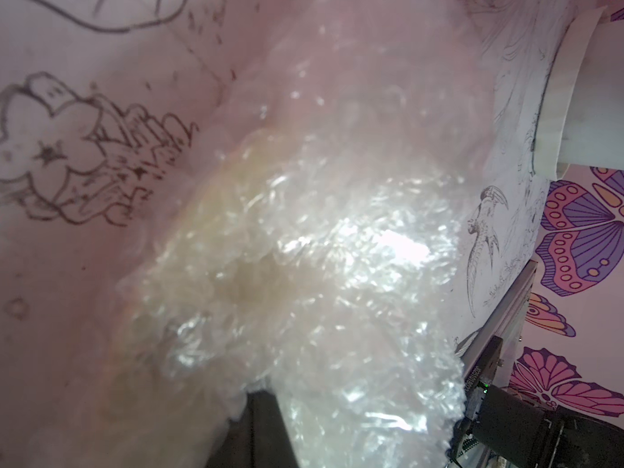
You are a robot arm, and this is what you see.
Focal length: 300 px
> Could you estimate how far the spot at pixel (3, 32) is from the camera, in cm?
4.0 centimetres, roughly.
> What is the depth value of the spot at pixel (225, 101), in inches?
Around 2.9 inches.
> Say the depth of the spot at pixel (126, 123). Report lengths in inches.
Depth: 2.3 inches.
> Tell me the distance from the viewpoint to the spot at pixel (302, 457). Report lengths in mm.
105 millimetres.
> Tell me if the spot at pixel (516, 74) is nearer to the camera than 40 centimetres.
yes
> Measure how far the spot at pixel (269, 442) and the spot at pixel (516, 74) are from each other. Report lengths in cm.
It's about 28.7 centimetres.
